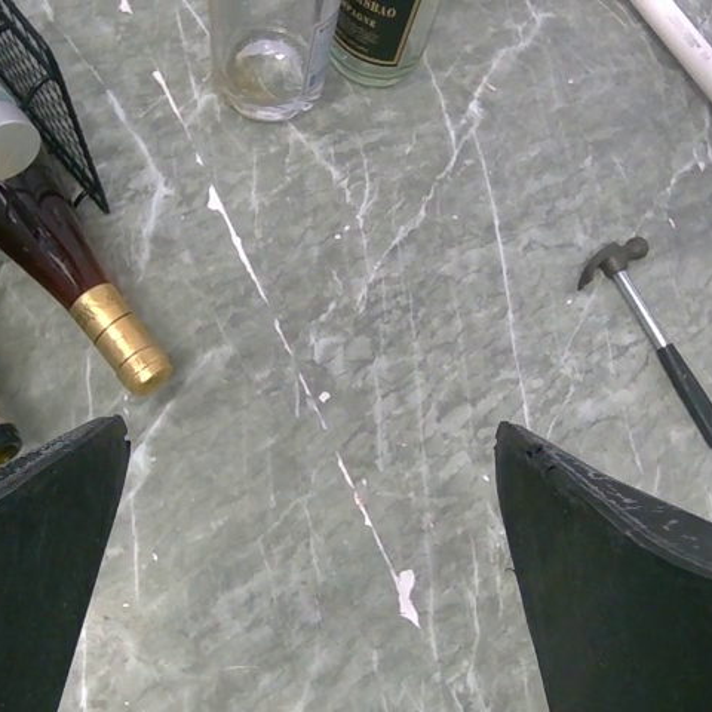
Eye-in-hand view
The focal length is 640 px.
(1) Tell me whether the hammer sits left of the fingers. (yes/no)
Solution: no
(2) How far to go forward till I'm level with the wine bottle seen at column 20, row 211 in cm? A rough figure will do. Digits only.
Solution: 22
(3) What's the along-axis gap between the gripper tips and the gold cap in cm? A rough figure will do. Digits only.
Solution: 17
(4) Compute the lateral displacement of the gold cap from the center of the fingertips. Answer in cm. A rough figure will do.
Solution: 13 left
(5) The wine bottle seen at column 20, row 211, left or right of the fingertips, and how much in cm? A rough figure will do.
Solution: 18 left
(6) How far ahead of your fingertips is the hammer, counting only the way the gripper faces in cm? A rough figure will do. Digits only.
Solution: 29
